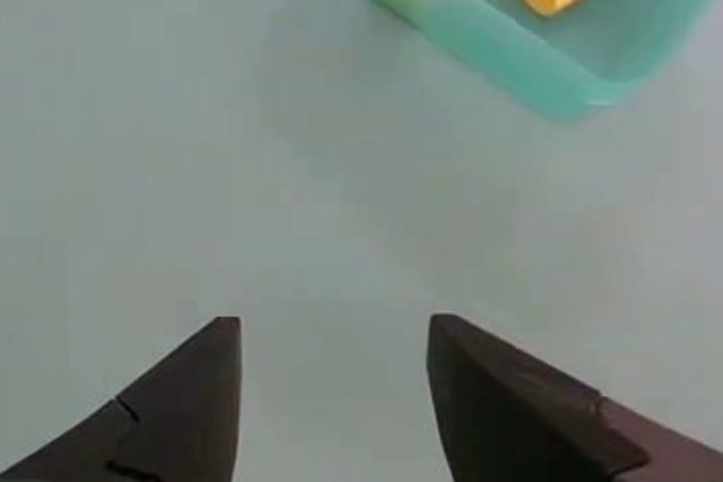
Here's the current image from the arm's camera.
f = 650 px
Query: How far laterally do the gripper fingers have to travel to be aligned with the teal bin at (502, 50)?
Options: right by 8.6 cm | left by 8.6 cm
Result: right by 8.6 cm
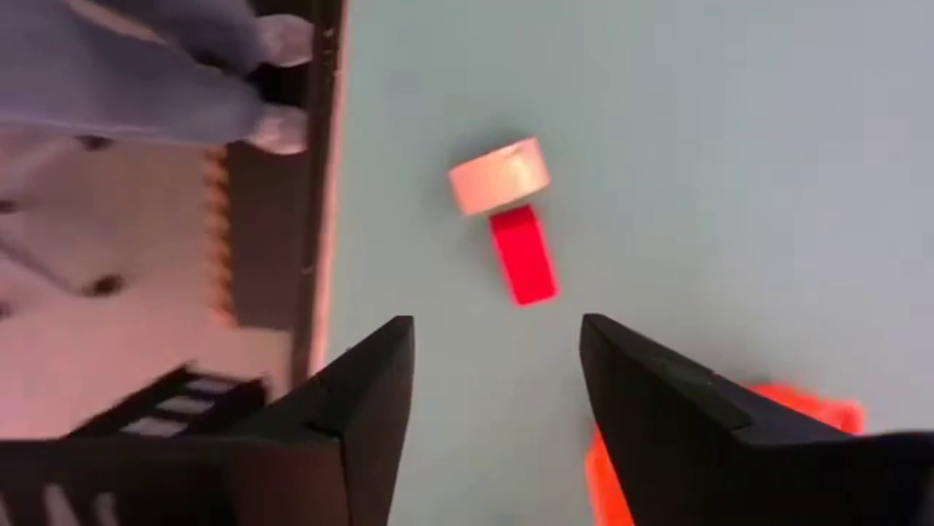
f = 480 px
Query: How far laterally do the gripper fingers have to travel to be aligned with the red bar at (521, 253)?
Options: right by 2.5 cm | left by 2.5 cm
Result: right by 2.5 cm
